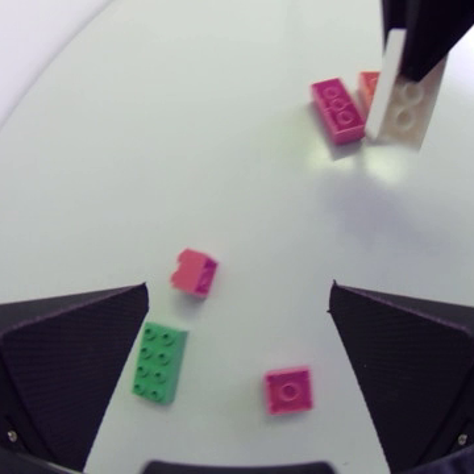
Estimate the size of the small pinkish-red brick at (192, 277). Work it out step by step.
Real span ≈ 3.3 cm
Opposite edges: (186, 293), (202, 251)
Span in pixels = √((202 − 186)² + (293 − 251)²) = 45 px
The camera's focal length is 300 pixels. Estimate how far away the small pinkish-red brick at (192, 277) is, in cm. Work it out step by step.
Distance from the camera = focal length × real span ÷ span in pixels = 300 × 3.3 ÷ 45 = 22.0 cm
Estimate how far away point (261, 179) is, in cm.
26.0
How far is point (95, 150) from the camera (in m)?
0.322
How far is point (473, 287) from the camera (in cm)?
18.4
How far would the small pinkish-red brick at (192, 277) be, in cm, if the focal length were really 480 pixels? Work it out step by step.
Distance from the camera = focal length × real span ÷ span in pixels = 480 × 3.3 ÷ 45 = 35.2 cm
